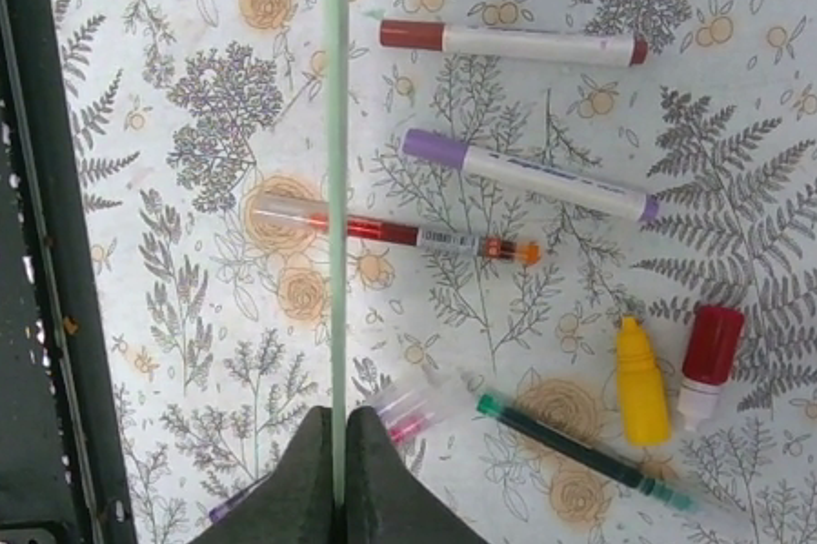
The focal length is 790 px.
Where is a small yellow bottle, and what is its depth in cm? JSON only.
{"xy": [643, 392], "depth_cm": 36.5}
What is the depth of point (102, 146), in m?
0.416
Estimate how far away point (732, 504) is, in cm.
38.2
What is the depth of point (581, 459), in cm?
38.5
